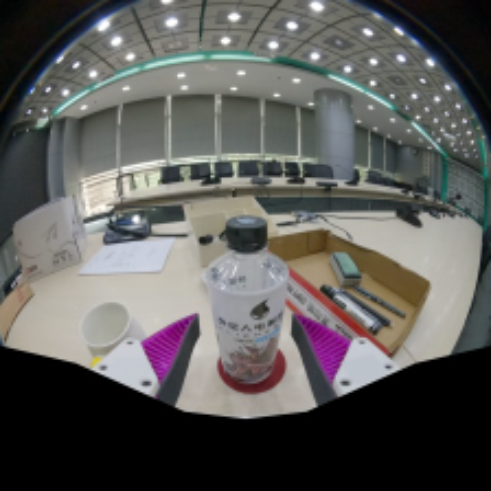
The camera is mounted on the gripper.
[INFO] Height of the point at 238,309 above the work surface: 14 centimetres
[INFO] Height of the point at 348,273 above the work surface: 3 centimetres
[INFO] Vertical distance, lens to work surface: 24 centimetres
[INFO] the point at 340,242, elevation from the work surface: 5 centimetres
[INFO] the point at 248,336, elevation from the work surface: 11 centimetres
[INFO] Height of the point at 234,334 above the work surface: 11 centimetres
